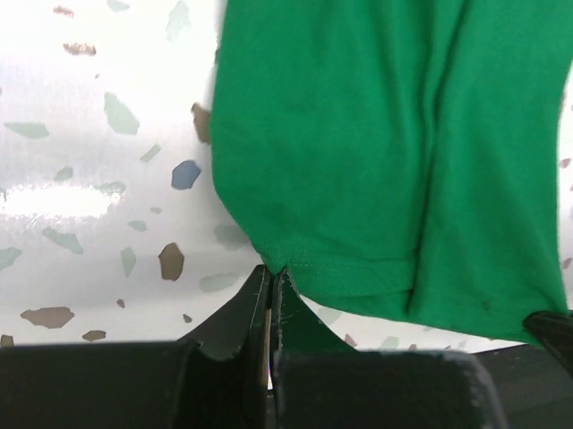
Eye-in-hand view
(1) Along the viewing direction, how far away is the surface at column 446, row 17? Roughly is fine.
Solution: 186 millimeters.
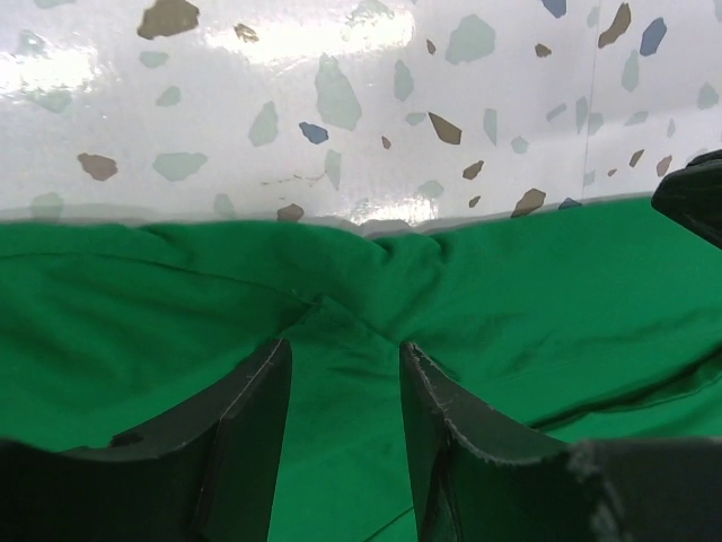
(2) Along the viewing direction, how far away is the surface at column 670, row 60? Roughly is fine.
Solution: 200 millimeters.
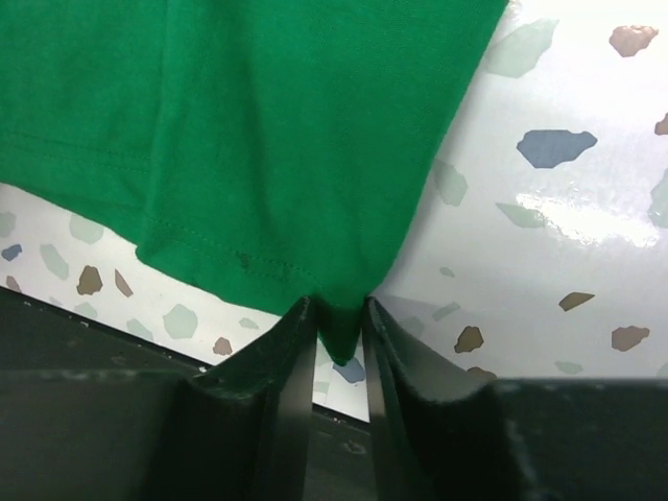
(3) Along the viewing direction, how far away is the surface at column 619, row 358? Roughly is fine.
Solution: 133 millimeters.
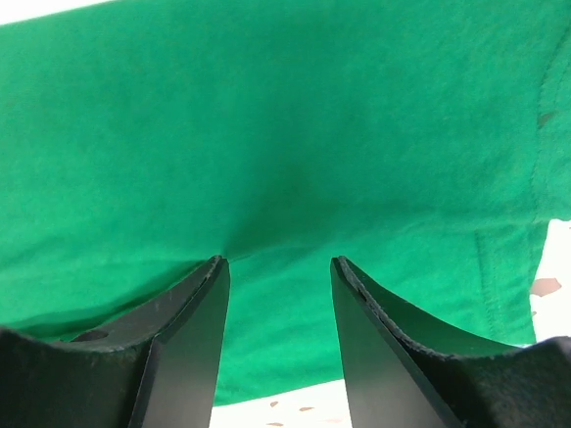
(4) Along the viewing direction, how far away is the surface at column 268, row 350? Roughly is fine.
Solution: 212 millimeters.
